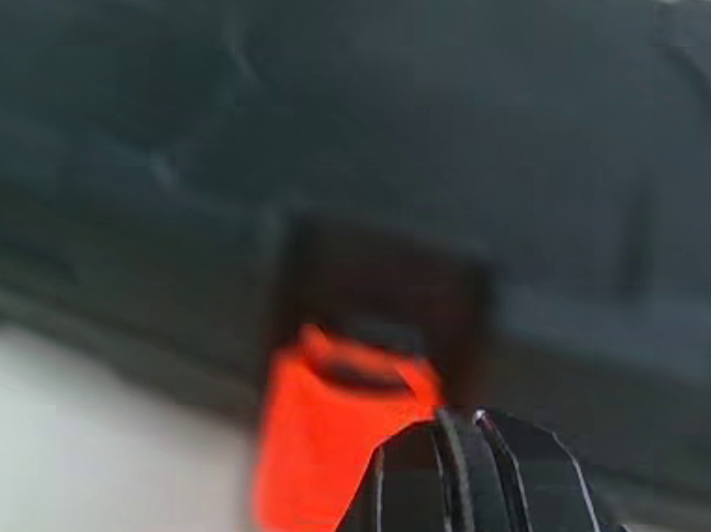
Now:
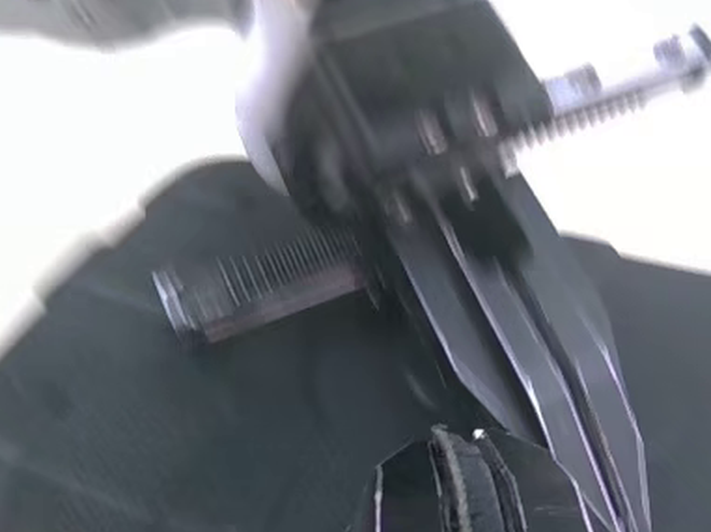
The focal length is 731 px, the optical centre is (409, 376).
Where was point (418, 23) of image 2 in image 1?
out of view
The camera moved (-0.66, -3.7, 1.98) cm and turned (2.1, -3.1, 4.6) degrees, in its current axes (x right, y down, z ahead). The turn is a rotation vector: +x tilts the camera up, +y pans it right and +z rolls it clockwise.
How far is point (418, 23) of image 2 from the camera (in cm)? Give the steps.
In image 1: out of view, so can't triangulate
Depth ≈ 12.8 cm
